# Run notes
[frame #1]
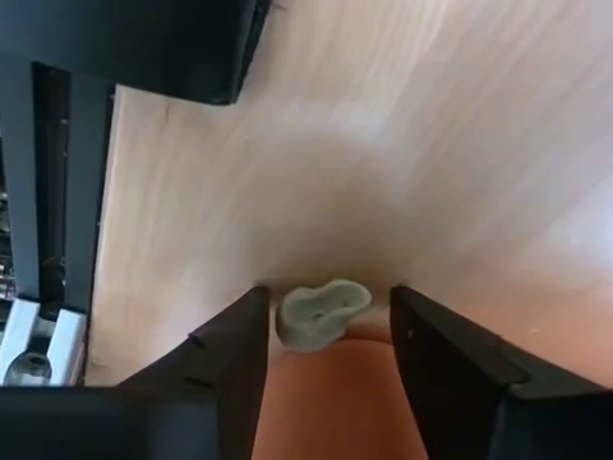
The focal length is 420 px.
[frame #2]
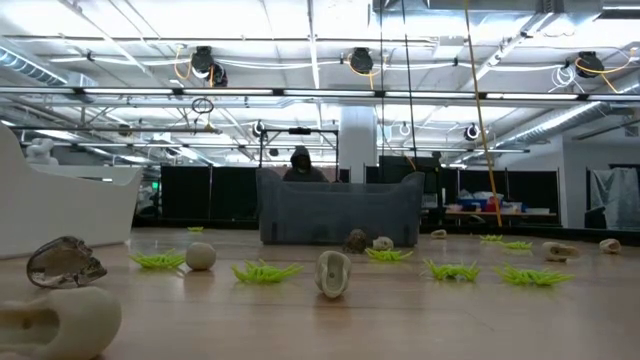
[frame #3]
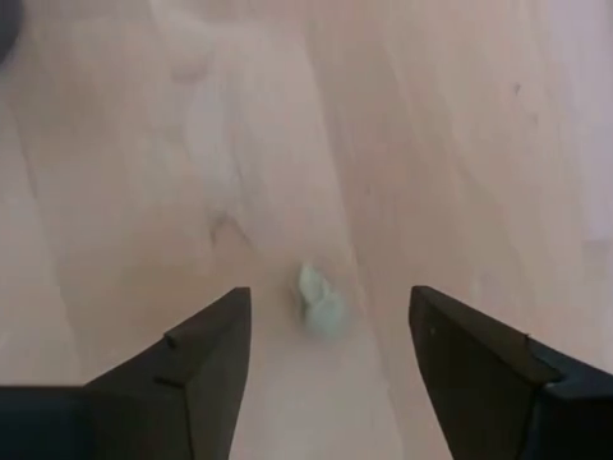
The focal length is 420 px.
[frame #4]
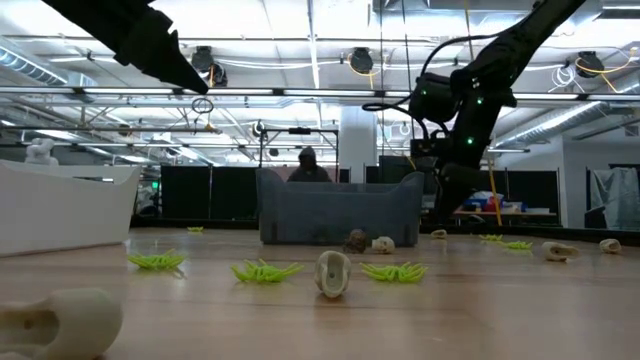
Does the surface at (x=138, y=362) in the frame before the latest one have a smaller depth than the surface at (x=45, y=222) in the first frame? Yes
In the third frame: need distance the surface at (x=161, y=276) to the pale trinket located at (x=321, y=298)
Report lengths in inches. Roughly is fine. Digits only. 2
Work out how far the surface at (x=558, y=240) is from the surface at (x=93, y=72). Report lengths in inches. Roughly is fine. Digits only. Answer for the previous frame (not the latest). 7
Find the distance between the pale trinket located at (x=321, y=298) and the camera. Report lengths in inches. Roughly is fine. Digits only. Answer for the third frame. 6
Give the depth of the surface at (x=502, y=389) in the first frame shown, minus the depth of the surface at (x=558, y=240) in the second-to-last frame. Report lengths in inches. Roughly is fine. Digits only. -4
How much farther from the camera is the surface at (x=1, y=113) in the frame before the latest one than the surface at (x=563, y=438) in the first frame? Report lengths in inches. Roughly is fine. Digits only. 3
